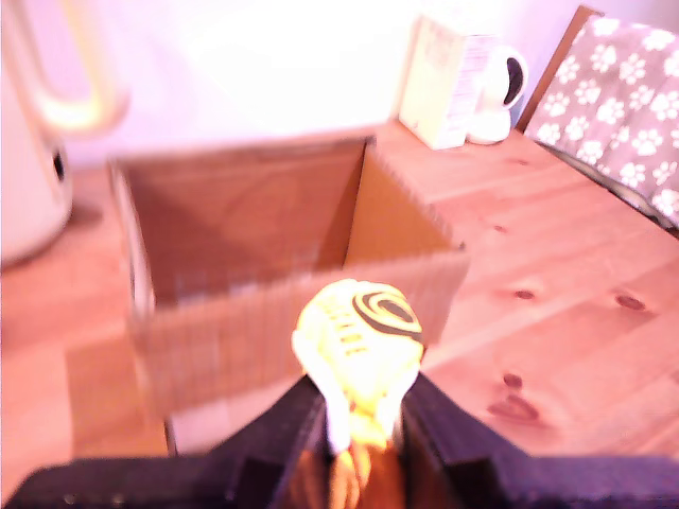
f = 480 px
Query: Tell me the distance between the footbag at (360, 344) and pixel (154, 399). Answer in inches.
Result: ~5.5 in
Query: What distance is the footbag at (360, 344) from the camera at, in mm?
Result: It's roughly 104 mm from the lens.
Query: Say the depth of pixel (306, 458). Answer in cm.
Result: Estimated at 8.3 cm.
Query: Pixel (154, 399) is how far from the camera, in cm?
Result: Its depth is about 20.6 cm.
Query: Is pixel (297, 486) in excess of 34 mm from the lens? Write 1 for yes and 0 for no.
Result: 1
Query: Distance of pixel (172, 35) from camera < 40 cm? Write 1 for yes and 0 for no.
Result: 0
